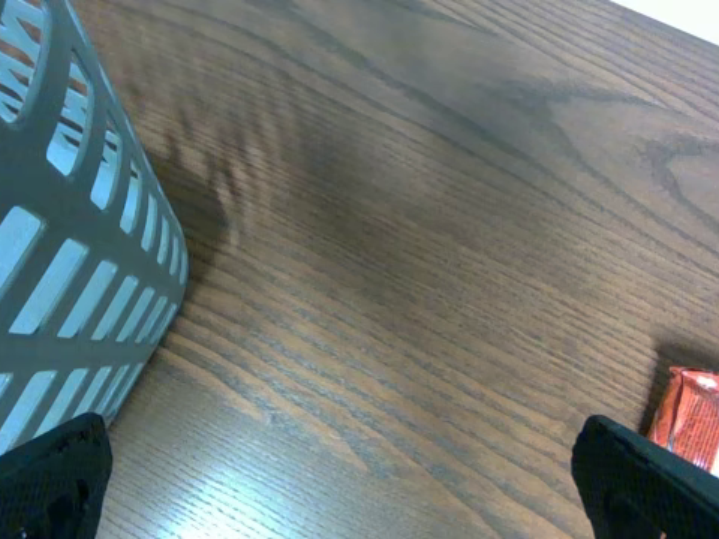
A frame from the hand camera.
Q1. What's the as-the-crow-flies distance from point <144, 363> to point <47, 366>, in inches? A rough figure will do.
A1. 4 inches

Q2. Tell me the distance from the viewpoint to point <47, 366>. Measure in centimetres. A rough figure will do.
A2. 14 centimetres

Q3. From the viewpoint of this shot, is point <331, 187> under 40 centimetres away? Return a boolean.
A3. true

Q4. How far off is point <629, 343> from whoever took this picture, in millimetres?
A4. 291 millimetres

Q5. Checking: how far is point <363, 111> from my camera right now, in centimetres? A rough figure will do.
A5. 31 centimetres

